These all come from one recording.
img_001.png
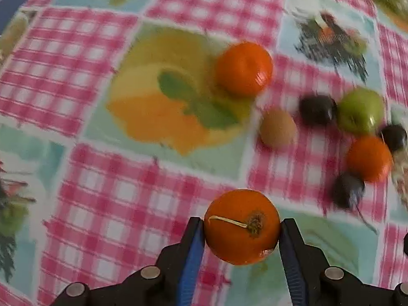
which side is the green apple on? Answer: Right
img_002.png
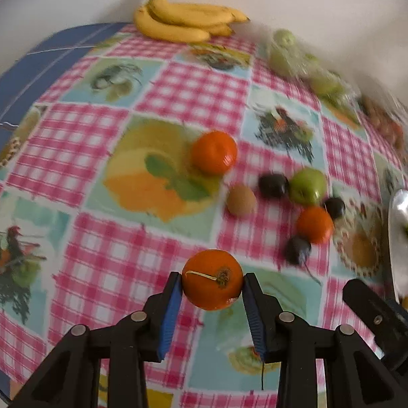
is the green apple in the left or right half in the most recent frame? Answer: Right
